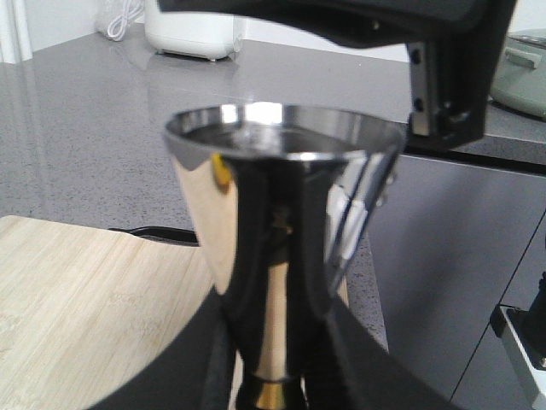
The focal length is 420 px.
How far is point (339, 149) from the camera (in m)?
0.10
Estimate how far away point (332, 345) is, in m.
0.08
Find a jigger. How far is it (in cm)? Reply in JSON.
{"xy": [283, 181], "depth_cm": 6.3}
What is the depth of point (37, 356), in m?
0.23
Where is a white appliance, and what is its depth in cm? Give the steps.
Pixel: (209, 36)
Edges: (145, 23), (240, 42)
Apparent span = sqrt((240 - 145)^2 + (42 - 23)^2) = 97 px
True span ≈ 20.9 cm
Distance = focal length * true span / apparent span = 420 * 20.9 / 97 = 90.5 cm
